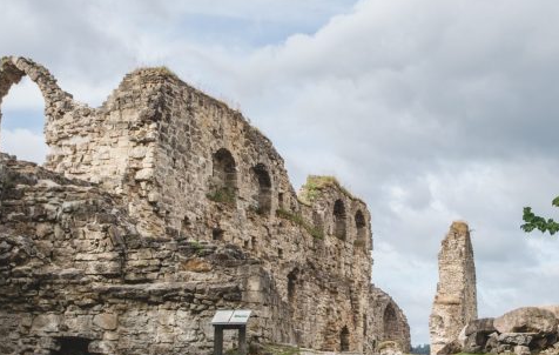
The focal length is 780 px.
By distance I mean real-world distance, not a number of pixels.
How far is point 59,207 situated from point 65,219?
1.16ft

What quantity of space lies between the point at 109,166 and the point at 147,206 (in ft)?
5.87

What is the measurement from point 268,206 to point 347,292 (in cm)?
658

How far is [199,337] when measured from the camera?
16.5m

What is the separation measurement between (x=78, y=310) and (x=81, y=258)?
1.23 meters

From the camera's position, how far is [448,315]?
34896mm

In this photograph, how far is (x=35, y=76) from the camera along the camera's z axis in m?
27.1

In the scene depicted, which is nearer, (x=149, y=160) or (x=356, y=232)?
(x=149, y=160)

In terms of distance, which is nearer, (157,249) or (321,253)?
(157,249)

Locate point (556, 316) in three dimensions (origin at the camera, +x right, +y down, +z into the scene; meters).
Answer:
(7.22, 3.65, 19.72)

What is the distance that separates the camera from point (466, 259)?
1456 inches

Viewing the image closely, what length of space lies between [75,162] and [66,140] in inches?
36.5

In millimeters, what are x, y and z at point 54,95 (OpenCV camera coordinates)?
(-7268, -2673, 26719)

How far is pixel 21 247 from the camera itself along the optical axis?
1739cm

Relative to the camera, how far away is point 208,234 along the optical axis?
87.9 ft

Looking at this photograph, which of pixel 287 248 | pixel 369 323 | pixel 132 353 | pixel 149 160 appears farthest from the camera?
pixel 369 323

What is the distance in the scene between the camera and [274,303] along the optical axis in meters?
18.1

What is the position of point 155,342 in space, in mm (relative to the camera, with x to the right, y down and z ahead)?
(-2495, 3384, 16487)

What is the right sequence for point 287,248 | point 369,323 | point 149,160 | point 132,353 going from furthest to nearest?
point 369,323, point 287,248, point 149,160, point 132,353

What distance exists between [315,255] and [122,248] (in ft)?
53.4

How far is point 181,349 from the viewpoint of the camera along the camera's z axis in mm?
16395

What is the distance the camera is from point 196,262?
17186 mm

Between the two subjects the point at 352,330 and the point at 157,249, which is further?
the point at 352,330
